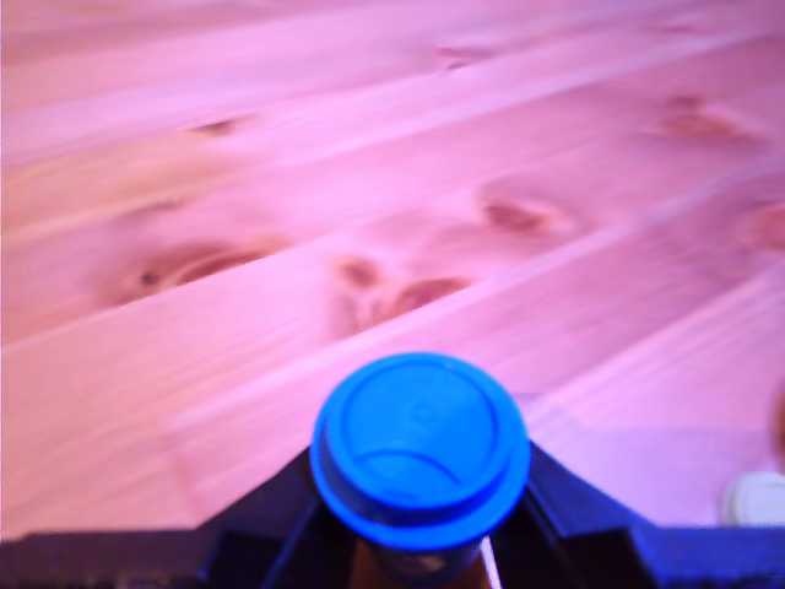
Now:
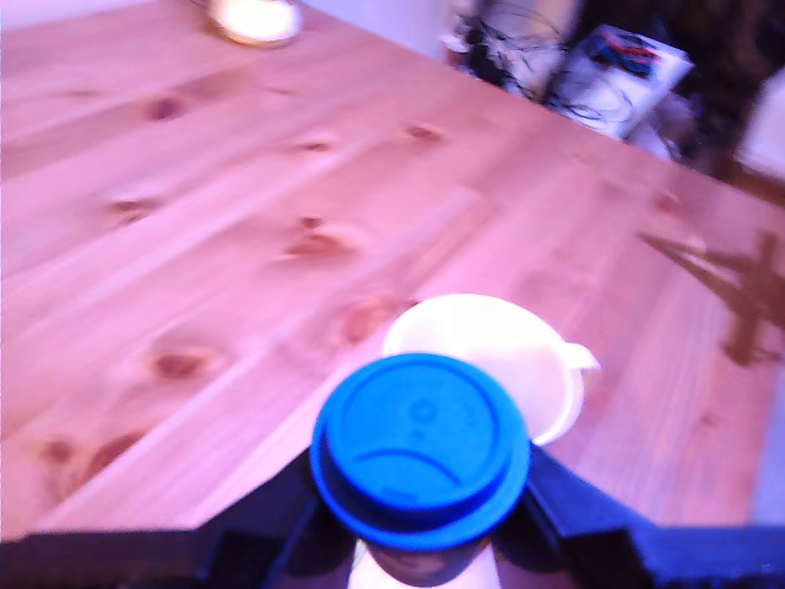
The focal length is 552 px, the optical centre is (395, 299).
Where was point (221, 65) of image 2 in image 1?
out of view
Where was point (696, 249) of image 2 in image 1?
out of view
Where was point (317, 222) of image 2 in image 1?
[696, 103]
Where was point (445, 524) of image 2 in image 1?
moved
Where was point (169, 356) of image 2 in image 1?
[504, 204]
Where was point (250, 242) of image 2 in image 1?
[607, 107]
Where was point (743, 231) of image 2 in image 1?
out of view
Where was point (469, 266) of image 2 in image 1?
out of view
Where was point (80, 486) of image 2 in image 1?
[382, 322]
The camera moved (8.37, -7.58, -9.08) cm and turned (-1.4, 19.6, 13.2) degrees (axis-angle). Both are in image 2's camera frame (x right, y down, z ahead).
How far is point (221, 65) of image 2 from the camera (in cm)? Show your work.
In image 1: out of view, so can't triangulate
Estimated depth ≈ 56.1 cm
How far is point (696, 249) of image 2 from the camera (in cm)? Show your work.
In image 1: out of view, so can't triangulate
Estimated depth ≈ 46.3 cm
